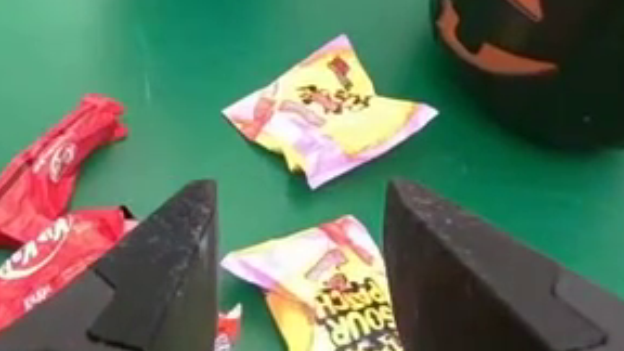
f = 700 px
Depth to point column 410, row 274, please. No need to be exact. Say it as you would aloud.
ten centimetres
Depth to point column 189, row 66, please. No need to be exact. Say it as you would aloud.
thirty-six centimetres
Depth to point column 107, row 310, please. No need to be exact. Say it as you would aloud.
seven centimetres
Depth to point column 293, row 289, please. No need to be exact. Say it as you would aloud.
twenty-eight centimetres
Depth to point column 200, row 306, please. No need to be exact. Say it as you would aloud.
nine centimetres
